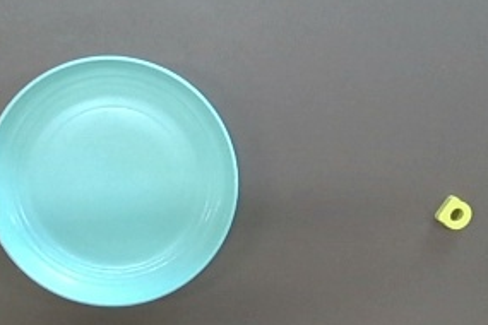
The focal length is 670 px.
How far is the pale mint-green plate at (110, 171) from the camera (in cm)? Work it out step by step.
True size ≈ 19.6 cm
Opposite edges: (110, 57), (110, 305)
Apparent size = 305 − 57 = 248 px
Depth = focal length × true size ÷ apparent size = 670 × 19.6 ÷ 248 = 53.0 cm
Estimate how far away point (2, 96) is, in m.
0.526
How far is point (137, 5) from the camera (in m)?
0.518
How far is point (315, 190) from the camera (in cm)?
54.9
